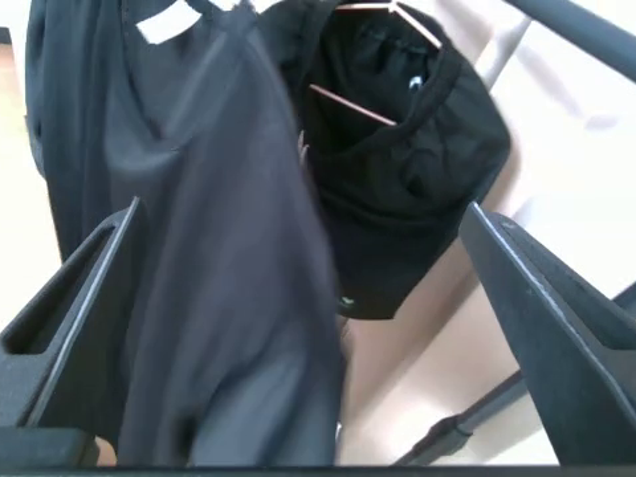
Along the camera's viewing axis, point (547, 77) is 56.0cm out.
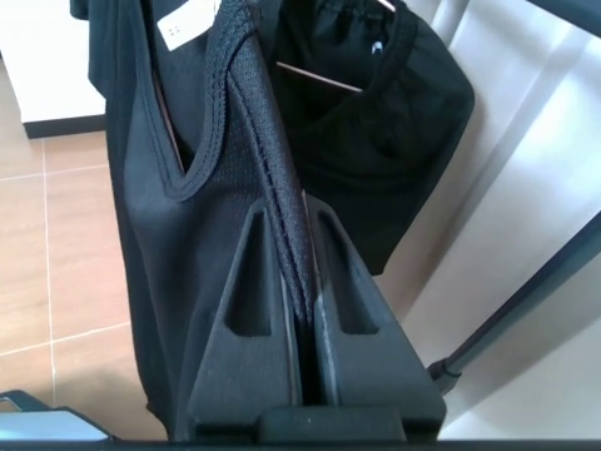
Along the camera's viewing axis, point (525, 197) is 56.8cm out.
